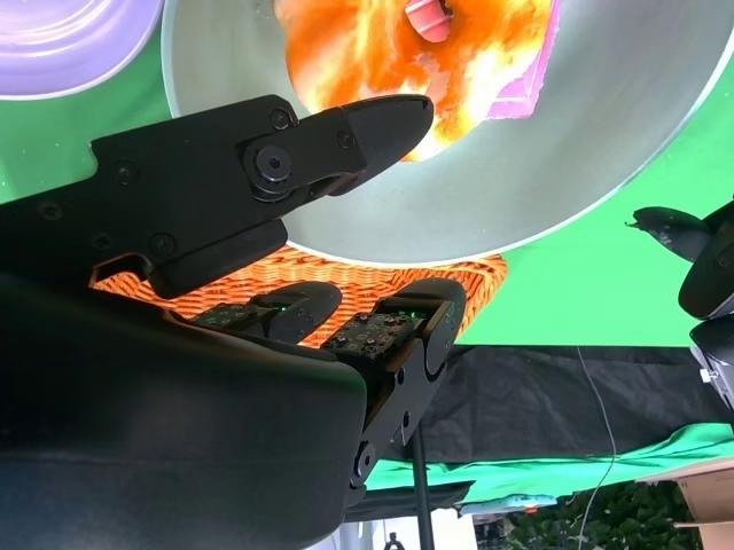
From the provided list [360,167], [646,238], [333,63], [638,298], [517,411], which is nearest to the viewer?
[360,167]

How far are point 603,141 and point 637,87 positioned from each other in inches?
1.03

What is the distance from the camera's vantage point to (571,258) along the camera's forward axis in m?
0.44

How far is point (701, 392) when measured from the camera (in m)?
1.03

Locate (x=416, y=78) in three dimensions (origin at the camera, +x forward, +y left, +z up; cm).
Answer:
(14.8, -1.5, 6.5)

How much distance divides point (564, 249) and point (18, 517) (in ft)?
1.44

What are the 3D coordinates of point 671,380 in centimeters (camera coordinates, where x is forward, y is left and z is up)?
(103.4, -70.2, -25.2)

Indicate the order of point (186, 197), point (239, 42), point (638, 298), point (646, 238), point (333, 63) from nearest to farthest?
point (186, 197), point (333, 63), point (239, 42), point (646, 238), point (638, 298)

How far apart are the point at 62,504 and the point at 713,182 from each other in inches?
17.72

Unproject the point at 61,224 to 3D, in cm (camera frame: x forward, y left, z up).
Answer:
(6.0, 4.3, 0.7)

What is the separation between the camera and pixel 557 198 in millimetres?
233

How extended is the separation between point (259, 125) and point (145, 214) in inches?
1.02

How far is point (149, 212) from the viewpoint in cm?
6.8

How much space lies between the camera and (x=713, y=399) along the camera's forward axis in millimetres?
1030

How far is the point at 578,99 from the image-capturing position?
0.22 metres

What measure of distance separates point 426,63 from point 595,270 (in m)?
0.38

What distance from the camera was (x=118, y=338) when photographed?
0.169 ft

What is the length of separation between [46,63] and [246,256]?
21.8 cm

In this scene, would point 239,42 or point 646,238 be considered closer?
point 239,42

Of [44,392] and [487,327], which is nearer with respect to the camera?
[44,392]

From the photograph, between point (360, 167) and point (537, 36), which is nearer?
point (360, 167)

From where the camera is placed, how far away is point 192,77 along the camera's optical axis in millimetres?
156

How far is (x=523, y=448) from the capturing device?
0.90 meters
